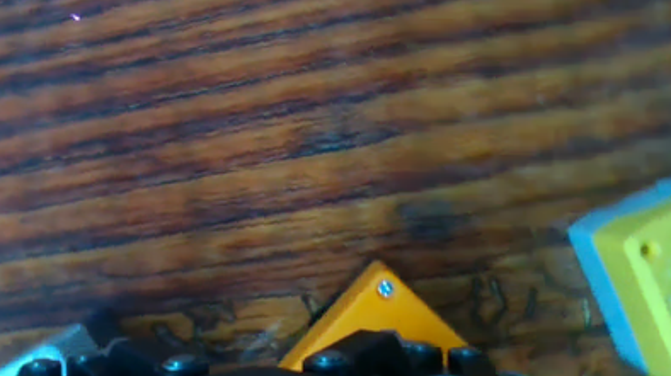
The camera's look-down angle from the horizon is 80 deg.
